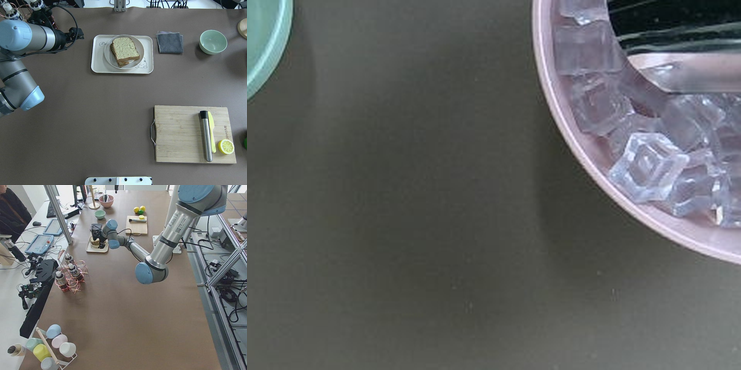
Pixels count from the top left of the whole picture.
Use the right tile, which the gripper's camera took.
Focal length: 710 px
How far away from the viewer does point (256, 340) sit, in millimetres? Around 375 millimetres.
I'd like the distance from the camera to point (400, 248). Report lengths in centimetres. Roughly 37.4 centimetres.
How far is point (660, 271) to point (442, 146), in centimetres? Somewhere around 13.1 centimetres.
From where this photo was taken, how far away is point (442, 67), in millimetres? Somewhere near 378 millimetres.
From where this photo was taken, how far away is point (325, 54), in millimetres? 383 millimetres, roughly.
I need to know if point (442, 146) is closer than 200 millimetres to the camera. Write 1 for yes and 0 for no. 0
